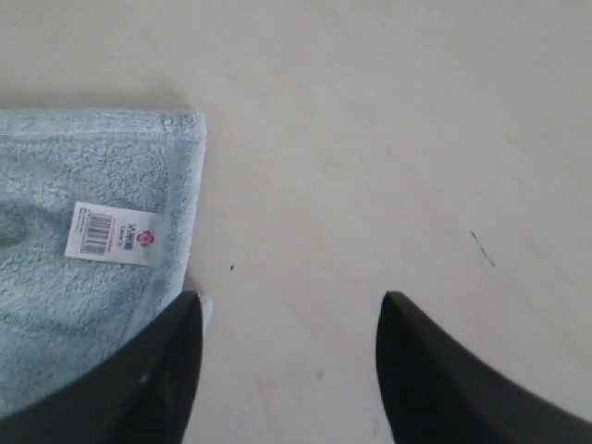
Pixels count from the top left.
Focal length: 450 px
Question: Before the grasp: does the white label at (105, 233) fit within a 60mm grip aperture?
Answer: Yes

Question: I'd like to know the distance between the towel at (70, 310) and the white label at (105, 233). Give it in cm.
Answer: Straight line: 4.6cm.

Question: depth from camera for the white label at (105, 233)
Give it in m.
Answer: It's 0.265m away.

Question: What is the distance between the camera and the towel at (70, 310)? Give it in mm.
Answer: It's 256mm away.

